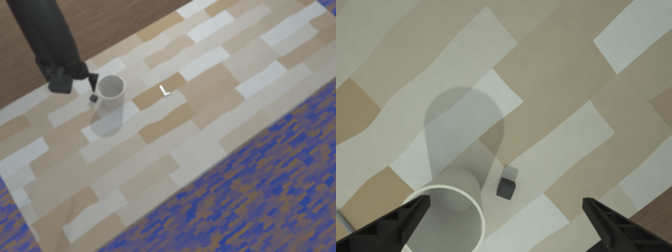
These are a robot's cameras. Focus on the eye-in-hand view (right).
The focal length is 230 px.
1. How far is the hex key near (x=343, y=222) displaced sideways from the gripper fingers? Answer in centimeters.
Left: 22.6 cm
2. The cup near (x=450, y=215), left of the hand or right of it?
Left
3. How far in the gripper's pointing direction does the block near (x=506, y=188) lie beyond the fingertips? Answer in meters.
0.156 m
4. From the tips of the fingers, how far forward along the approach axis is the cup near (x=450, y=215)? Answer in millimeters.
161 mm
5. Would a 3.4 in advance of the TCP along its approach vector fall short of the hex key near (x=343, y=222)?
Yep
